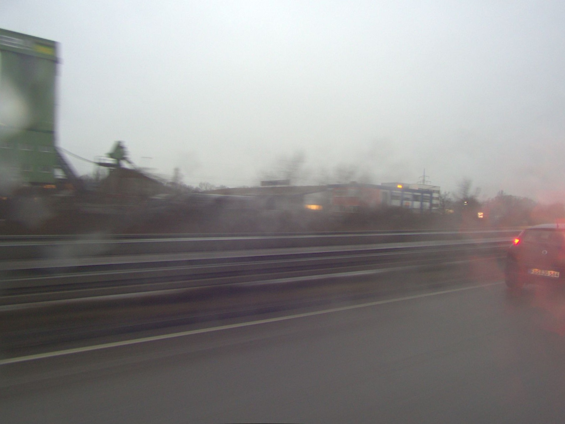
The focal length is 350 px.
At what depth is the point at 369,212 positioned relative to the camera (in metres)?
36.3

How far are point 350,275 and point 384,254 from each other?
910mm

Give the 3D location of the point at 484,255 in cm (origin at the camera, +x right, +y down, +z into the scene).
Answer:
(375, 79, 669)

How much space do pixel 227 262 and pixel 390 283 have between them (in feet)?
12.0

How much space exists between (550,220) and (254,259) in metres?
5.21

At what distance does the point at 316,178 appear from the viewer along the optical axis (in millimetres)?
34689

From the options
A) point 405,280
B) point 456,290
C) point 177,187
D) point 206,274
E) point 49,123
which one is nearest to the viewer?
point 206,274

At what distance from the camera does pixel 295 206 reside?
32.1 m

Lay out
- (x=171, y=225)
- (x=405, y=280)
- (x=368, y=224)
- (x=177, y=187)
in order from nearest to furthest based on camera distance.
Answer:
(x=405, y=280)
(x=171, y=225)
(x=177, y=187)
(x=368, y=224)

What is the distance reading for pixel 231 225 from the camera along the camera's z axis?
74.8ft

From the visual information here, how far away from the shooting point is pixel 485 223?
688cm

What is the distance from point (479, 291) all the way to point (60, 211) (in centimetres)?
1861

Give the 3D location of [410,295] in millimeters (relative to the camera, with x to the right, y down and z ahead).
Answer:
(2468, 1560, 6846)

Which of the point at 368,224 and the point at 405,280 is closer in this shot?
the point at 405,280

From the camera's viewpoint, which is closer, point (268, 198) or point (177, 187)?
point (268, 198)

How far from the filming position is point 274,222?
2377cm

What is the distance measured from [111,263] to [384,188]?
71858 millimetres

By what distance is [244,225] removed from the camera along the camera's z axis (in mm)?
21919

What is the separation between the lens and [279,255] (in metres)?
7.30

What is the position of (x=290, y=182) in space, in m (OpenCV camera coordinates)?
(0.62, -2.39, 29.76)

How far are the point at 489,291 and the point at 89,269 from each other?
23.0 feet

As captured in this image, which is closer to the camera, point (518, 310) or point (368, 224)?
point (518, 310)

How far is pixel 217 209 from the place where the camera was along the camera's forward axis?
2153 centimetres
